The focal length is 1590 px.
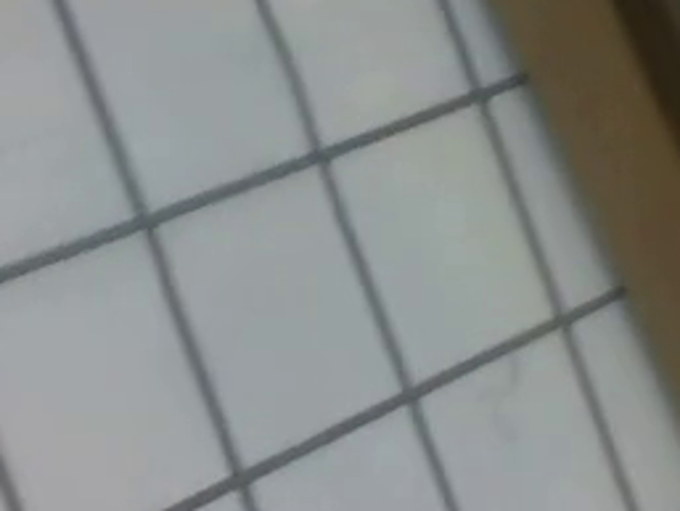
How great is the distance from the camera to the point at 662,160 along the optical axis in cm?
31.2

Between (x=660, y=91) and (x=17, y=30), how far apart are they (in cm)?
12.1

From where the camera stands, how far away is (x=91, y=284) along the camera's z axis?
0.279 meters

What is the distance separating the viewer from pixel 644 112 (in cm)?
31.1

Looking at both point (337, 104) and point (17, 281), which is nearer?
point (17, 281)

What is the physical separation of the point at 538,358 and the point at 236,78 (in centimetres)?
8.4

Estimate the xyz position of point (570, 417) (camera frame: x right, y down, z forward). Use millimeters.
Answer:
(47, 33, 327)

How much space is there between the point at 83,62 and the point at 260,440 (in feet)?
0.247

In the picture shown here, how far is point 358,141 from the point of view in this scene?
0.313 m

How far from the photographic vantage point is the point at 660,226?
31.8 centimetres

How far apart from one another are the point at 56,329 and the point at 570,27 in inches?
4.61

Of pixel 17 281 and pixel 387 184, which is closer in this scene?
pixel 17 281

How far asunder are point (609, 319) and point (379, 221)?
0.188 ft

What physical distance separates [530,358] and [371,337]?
1.47 inches

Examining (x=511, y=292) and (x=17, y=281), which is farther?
(x=511, y=292)

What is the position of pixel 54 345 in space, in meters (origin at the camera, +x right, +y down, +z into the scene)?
(-0.049, 0.015, 0.274)

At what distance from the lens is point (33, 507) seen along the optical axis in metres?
0.266

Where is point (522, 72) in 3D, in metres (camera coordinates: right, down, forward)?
(0.038, -0.038, 0.335)

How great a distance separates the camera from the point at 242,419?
0.289 metres

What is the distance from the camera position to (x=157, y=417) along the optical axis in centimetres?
28.1

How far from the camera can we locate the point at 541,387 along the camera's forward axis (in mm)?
324
